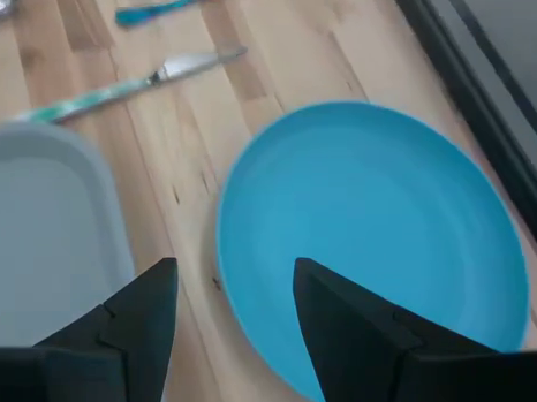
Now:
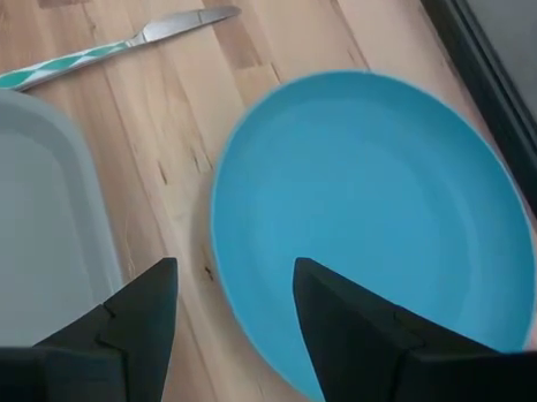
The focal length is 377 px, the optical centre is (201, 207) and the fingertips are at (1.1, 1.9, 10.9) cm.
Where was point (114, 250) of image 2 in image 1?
[131, 261]
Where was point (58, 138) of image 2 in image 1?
[84, 164]
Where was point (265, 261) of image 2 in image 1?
[269, 269]
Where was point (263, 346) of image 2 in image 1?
[264, 348]
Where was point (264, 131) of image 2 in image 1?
[268, 156]
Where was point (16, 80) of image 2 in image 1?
[49, 114]
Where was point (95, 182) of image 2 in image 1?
[115, 201]
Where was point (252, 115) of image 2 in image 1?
[258, 141]
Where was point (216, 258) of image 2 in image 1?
[221, 268]
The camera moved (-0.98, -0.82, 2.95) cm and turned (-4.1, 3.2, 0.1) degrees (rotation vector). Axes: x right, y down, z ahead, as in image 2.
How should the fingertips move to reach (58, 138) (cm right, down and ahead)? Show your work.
Match in image 1: (84, 164)
Lens distortion: small
With the camera's turn undone = (84, 164) rotated by (4.1, -3.2, -0.1) degrees = (59, 136)
Shift in y = 136 - 138 = -2 px, too small to triangulate
Depth ≈ 25.1 cm
Right of the camera = (x - centre x) × depth / focal length = (58 - 201) × 25.1 / 377 = -9.5 cm
Down from the camera = (y - centre y) × depth / focal length = (138 - 207) × 25.1 / 377 = -4.6 cm
Offset = (right, down, depth) - fingertips = (-9.5, -4.6, 25.1) - (1.1, 1.9, 10.9) = (-10.6, -6.5, 14.2) cm
Between the fingers? no
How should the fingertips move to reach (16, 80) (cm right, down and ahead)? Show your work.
Match in image 1: (49, 114)
Lens distortion: small
With the camera's turn undone = (49, 114) rotated by (4.1, -3.2, -0.1) degrees = (20, 82)
Shift in x = 20 - 16 = 4 px, too small to triangulate
Depth ≈ 25.9 cm
Right of the camera ≈ -12.8 cm
Down from the camera ≈ -8.9 cm
Offset = (right, down, depth) - fingertips = (-12.8, -8.9, 25.9) - (1.1, 1.9, 10.9) = (-13.9, -10.8, 15.0) cm
Between the fingers? no
